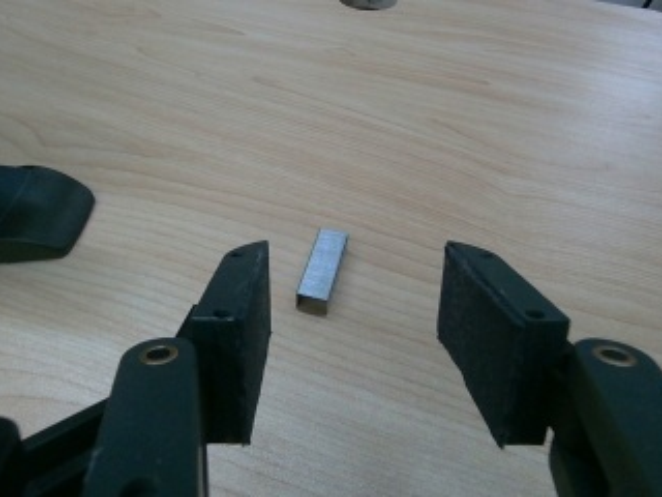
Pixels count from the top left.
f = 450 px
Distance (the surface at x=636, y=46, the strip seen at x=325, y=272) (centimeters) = 33
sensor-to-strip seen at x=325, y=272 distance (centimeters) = 18
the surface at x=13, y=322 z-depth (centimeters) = 17
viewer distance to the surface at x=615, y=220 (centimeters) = 22
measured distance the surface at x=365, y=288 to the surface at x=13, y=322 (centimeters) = 14
